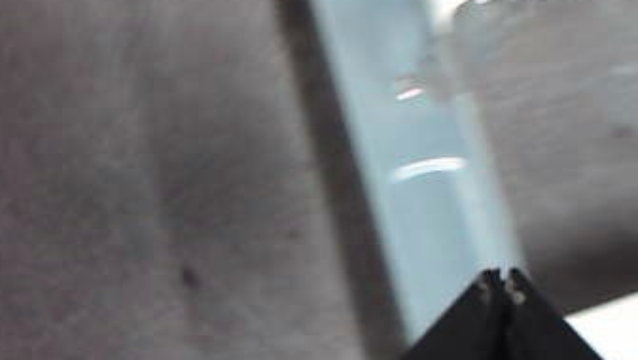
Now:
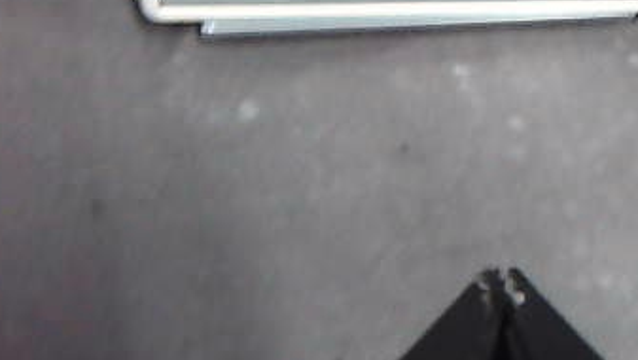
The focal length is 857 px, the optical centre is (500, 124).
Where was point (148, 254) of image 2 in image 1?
[278, 357]
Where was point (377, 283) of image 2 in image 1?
out of view
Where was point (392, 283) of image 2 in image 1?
out of view
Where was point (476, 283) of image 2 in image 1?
on the gripper
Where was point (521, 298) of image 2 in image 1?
on the gripper
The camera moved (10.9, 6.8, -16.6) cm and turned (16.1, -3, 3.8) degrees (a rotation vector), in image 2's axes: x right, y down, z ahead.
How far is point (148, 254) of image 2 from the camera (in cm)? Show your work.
Same point in image 1: (278, 357)
Lens distortion: small
With the camera's turn undone = (278, 357) rotated by (-16.1, 3, -3.8) degrees = (326, 655)
Shift in y = 655 - 254 = 401 px
Pixels from centre = 655 - 124 = 531 px
Depth = (focal length * move down - pixels from centre * move ahead) / shift = (857 * 6.8 - 531 * (-16.6)) / 401 = (5827.6 - (-8814.6)) / 401 = 14642.2 / 401 = 36.5 cm
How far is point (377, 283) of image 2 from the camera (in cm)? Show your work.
Same point in image 1: out of view, so can't triangulate
Depth by eye: about 39.6 cm
